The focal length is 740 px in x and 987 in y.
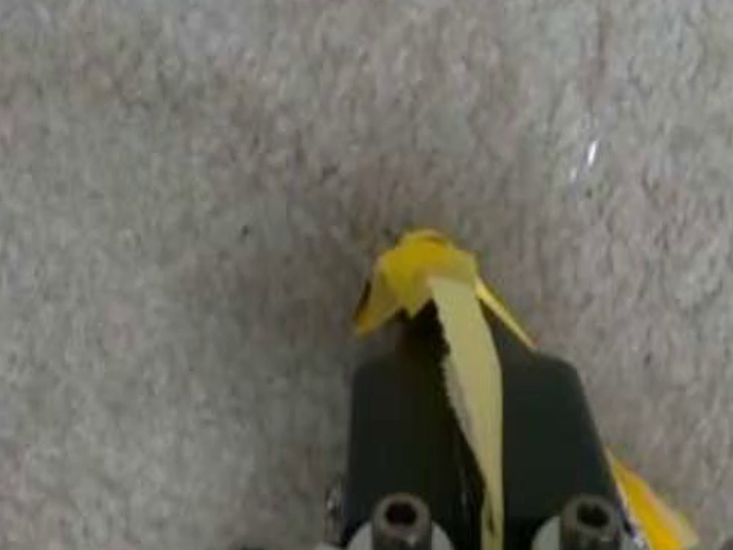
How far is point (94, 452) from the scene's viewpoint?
0.117m

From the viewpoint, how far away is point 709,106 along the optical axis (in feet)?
0.446

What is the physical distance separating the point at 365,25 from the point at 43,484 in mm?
75

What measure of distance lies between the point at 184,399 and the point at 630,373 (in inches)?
3.16

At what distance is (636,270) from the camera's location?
0.440ft

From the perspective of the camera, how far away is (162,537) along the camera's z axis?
0.392 ft

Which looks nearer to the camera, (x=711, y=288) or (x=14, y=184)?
(x=14, y=184)

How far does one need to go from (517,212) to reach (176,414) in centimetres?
6.3

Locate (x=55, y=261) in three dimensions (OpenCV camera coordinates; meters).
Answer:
(-0.047, -0.001, 0.114)

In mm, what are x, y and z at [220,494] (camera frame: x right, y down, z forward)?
(-24, 27, 121)

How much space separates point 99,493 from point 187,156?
0.043 metres

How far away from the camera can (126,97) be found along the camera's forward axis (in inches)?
4.53

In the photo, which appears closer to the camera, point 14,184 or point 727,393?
point 14,184

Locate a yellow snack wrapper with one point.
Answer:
(458, 331)

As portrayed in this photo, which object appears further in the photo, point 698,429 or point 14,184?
point 698,429

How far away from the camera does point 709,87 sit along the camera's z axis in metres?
0.136

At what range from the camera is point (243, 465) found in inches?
4.81

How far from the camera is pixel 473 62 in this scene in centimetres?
12.7
